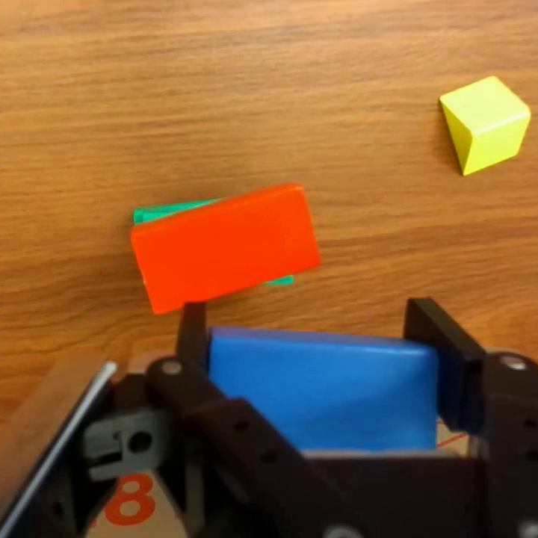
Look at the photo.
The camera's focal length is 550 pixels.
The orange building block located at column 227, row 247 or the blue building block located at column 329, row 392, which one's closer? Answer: blue building block
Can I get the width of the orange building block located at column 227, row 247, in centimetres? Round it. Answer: 3
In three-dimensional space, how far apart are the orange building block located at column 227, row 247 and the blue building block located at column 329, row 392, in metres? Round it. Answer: 0.06
